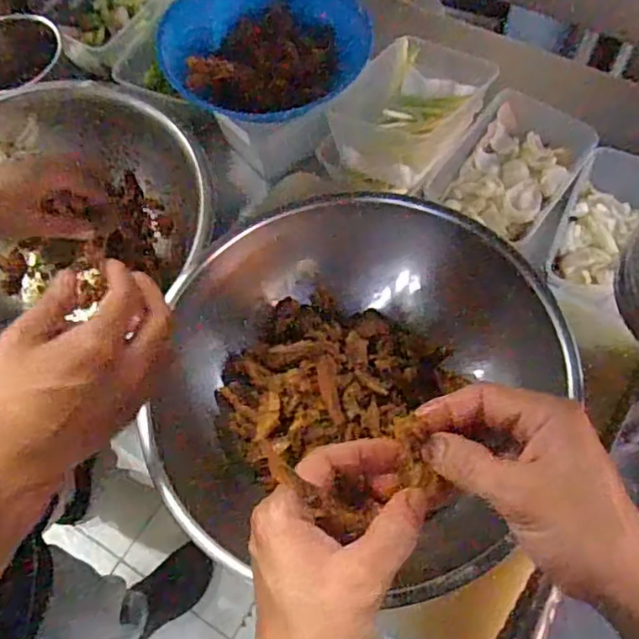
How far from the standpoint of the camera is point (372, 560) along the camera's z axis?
0.30m

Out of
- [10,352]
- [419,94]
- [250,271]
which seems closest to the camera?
[10,352]

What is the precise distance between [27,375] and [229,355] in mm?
225

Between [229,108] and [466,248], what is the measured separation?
0.29 metres

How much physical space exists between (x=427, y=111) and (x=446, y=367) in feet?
0.92

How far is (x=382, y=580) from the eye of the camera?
0.984 feet

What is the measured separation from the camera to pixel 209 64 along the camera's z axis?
616mm

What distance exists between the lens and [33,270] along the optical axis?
67.6 cm

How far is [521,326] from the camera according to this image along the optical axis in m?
0.51

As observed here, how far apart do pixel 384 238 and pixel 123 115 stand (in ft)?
1.03

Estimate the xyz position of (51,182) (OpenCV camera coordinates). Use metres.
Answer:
(-0.243, -0.124, 0.558)

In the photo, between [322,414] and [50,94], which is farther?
[50,94]

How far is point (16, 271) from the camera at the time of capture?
0.67 m

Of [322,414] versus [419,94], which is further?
[419,94]

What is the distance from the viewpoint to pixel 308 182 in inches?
25.50

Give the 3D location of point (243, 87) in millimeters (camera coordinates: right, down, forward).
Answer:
(-79, -241, 639)

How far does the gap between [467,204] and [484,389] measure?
368mm

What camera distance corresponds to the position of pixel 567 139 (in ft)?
2.12

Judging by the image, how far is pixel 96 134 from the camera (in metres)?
0.65

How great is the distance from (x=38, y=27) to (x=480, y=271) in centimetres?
58.3

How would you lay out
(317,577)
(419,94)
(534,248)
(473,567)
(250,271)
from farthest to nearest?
1. (419,94)
2. (534,248)
3. (250,271)
4. (473,567)
5. (317,577)

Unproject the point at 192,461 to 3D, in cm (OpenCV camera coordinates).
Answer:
(-10.7, 11.9, 51.8)

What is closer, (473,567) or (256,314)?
(473,567)
